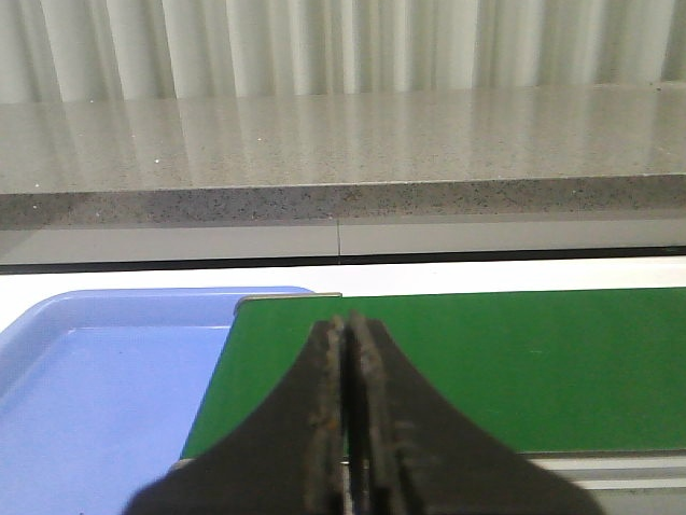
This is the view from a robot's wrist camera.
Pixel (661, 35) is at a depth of 96.6 cm.
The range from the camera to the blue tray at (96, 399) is 41.2 cm.
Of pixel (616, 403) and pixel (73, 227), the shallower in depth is pixel (616, 403).
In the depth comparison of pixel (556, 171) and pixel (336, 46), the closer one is pixel (556, 171).
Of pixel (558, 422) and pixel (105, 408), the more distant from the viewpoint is pixel (105, 408).
